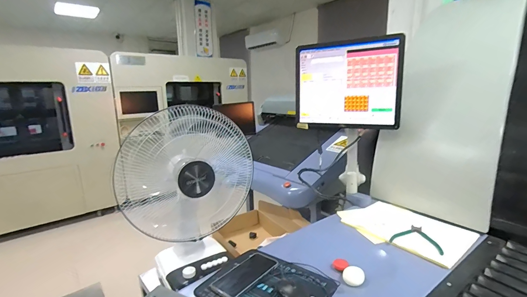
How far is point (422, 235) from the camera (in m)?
0.782
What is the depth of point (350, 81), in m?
0.964
